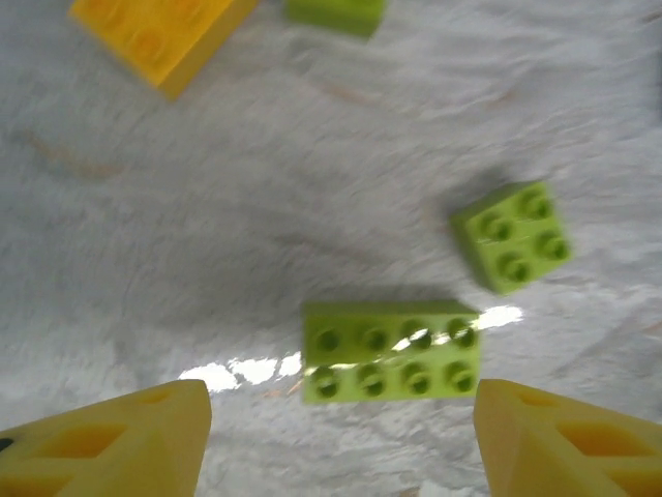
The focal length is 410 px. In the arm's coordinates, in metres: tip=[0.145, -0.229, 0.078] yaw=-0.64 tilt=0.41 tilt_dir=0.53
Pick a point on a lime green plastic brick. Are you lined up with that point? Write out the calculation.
Lime green plastic brick: pixel (368, 351)
Going straight down, the gripper lands at: (319, 344)
Gap right in the picture: about 0.017 m
Gap up in the picture: about -0.003 m
Picture right, in the arm's axes = (cos(yaw), sin(yaw)) = (cos(-0.64), sin(-0.64)) = (0.802, -0.597)
Picture up, in the arm's axes = (-sin(yaw), cos(yaw)) = (0.597, 0.802)
Move = gap right * picture right + gap up * picture up = 0.017 * (0.802, -0.597) + (-0.003) * (0.597, 0.802) = (0.012, -0.013) m
New position = tip + move = (0.145, -0.229) + (0.012, -0.013) = (0.157, -0.242) m
Distance to move = sqrt(0.012^2 + (-0.013)^2) = 0.018 m
Lined up (within 0.02 m)? 0.018 < 0.02, so yes
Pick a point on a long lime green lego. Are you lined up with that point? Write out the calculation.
Long lime green lego: pixel (357, 18)
Going straight down, the gripper lands at: (319, 344)
Gap right in the picture: about 0.013 m
Gap up in the picture: about 0.106 m
Picture right, in the arm's axes = (cos(yaw), sin(yaw)) = (cos(-0.64), sin(-0.64)) = (0.802, -0.597)
Picture up, in the arm's axes = (-sin(yaw), cos(yaw)) = (0.597, 0.802)
Move = gap right * picture right + gap up * picture up = 0.013 * (0.802, -0.597) + 0.106 * (0.597, 0.802) = (0.074, 0.077) m
New position = tip + move = (0.145, -0.229) + (0.074, 0.077) = (0.219, -0.152) m
Distance to move = sqrt(0.074^2 + 0.077^2) = 0.107 m
Lined up (within 0.02 m)? 0.107 >= 0.02, so no
